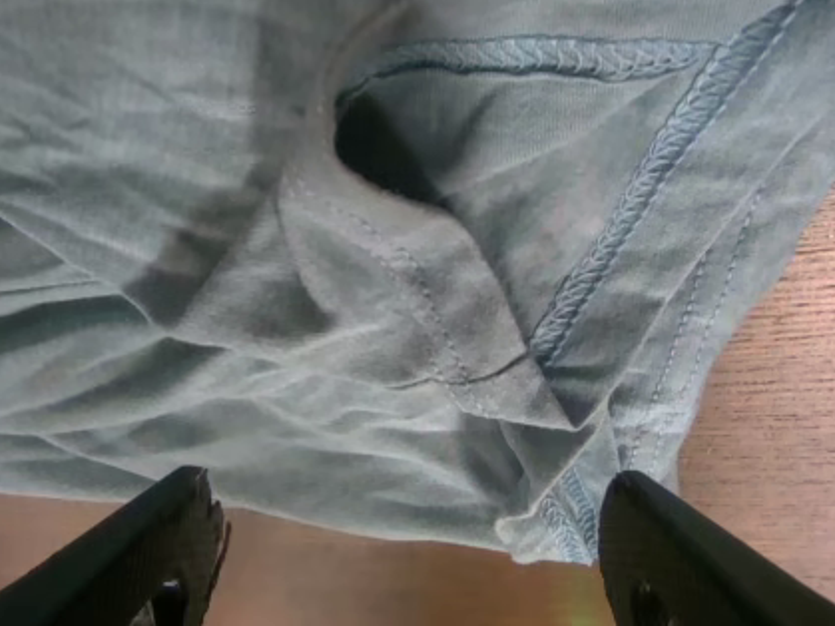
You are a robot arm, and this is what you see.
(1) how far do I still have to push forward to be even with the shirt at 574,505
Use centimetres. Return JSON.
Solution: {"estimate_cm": 5}
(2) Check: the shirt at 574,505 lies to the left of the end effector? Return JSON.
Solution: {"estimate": false}
